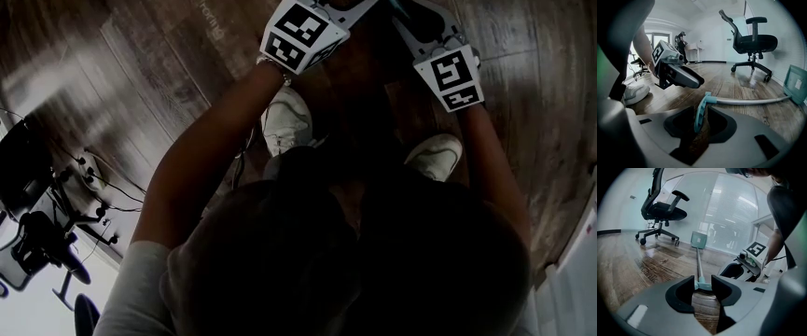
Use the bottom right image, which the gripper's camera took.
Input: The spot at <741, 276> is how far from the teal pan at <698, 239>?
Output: About 72.2 cm
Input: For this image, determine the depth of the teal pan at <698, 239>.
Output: About 75.7 cm
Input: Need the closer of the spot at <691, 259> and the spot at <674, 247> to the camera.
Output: The spot at <691, 259>
